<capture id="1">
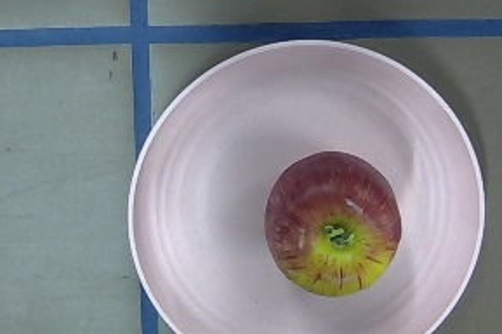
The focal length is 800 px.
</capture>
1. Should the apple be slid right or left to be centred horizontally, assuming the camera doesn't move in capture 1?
left
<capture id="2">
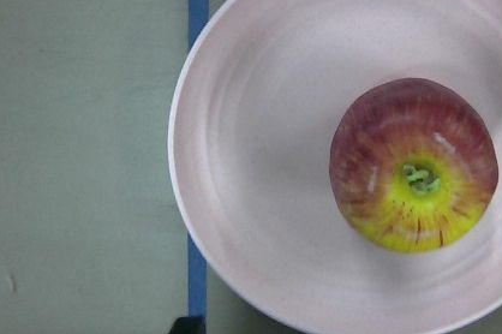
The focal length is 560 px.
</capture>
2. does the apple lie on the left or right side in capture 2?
right
